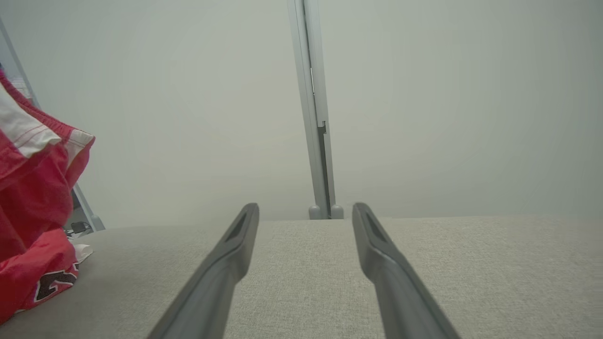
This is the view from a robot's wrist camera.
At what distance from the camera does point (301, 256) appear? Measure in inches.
12.8
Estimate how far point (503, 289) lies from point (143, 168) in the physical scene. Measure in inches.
39.4
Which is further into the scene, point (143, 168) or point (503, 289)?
point (143, 168)
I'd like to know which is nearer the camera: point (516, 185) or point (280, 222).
point (280, 222)
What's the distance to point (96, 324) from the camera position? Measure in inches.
10.1
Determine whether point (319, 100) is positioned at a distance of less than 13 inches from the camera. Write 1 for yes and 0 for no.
0
